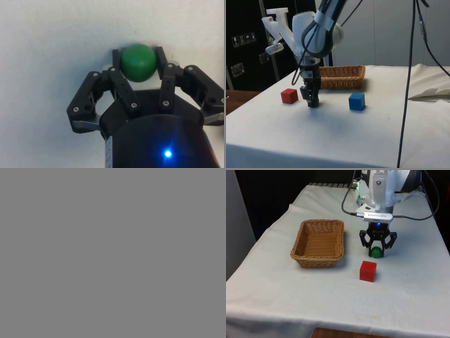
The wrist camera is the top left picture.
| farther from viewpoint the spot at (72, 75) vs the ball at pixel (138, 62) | the spot at (72, 75) |
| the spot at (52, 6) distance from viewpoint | 22.6 centimeters |
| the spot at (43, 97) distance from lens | 30.6 centimeters |
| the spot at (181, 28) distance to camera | 24.3 centimeters |
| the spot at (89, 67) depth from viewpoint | 27.4 centimeters |
